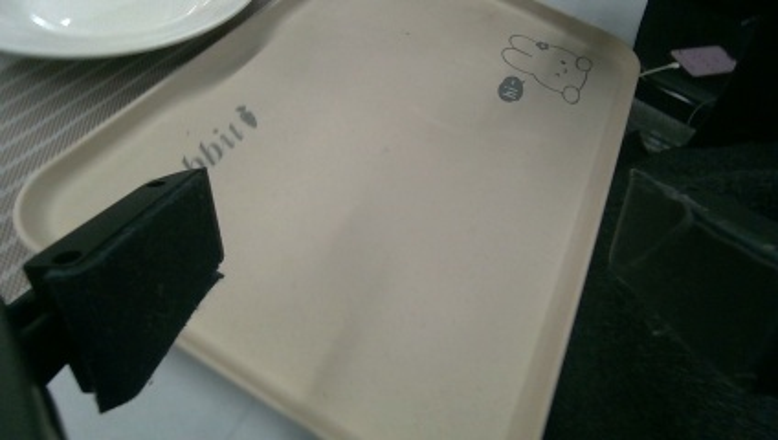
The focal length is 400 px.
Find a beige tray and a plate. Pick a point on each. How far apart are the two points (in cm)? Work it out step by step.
Beige tray: pixel (388, 125), depth: about 26.3 cm
Plate: pixel (63, 28), depth: about 24.4 cm
Offset across the image: about 20.8 cm
Depth offset = 26.3 - 24.4 = 1.9 cm
Total distance = sqrt(offset across the image^2 + depth offset^2) = sqrt(20.8^2 + 1.9^2) = 20.9 cm
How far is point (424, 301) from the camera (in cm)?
20.5
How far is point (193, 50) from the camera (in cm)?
27.1
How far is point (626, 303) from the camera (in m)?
0.23
